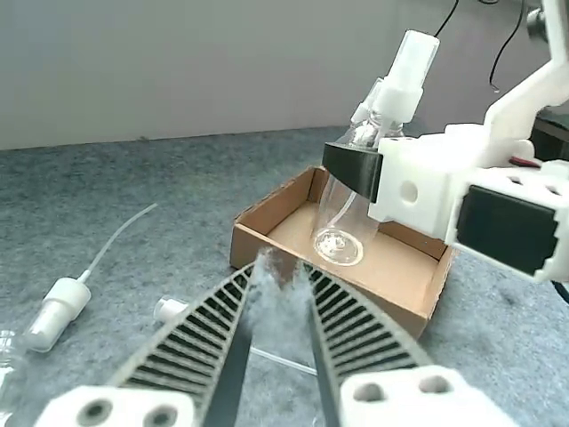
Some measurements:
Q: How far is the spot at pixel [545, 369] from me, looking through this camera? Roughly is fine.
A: 0.30 m
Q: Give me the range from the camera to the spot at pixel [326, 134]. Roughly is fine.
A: 0.63 m
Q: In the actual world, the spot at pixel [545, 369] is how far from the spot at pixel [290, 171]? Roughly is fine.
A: 0.32 m
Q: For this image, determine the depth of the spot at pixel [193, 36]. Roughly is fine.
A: 0.45 m
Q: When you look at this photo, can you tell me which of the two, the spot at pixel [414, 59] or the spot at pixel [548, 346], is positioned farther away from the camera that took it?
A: The spot at pixel [548, 346]
